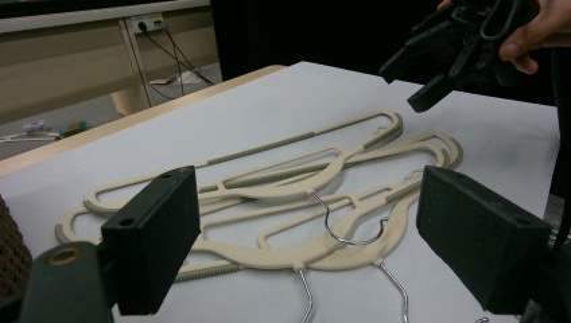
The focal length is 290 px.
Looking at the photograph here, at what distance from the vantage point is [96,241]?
258 millimetres

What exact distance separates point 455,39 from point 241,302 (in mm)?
332

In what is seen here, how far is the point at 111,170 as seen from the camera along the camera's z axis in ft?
1.159

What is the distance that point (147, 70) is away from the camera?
158.0cm

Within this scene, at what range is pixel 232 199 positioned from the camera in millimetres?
298

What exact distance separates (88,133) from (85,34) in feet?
3.822

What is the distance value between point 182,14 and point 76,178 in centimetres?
151.9

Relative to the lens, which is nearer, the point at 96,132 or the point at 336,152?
the point at 336,152

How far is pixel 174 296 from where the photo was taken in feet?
0.695

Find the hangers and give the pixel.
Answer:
[282, 194]

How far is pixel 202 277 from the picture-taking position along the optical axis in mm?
224

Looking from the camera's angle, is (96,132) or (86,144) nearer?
(86,144)

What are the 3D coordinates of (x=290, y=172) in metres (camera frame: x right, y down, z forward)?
(0.007, 0.014, 0.327)

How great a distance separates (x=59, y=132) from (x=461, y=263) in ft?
7.344

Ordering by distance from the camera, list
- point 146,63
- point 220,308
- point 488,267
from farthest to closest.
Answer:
point 146,63 > point 220,308 > point 488,267

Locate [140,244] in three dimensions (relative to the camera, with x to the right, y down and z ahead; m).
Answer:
(-0.032, 0.019, 0.065)

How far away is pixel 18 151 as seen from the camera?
165.9 centimetres

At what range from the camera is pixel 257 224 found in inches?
10.62
